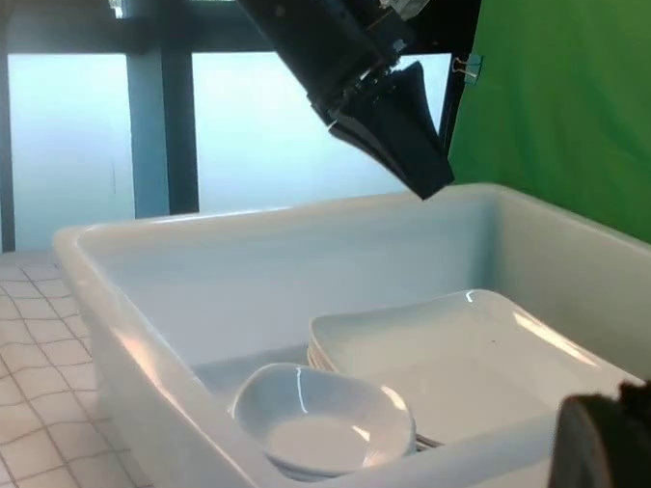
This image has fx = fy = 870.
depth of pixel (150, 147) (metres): 1.133
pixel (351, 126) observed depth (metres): 0.501
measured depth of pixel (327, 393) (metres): 0.662
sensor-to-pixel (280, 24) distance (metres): 0.485
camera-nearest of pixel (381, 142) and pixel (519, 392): pixel (381, 142)
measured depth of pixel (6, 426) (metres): 0.686
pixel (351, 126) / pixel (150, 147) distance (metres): 0.680
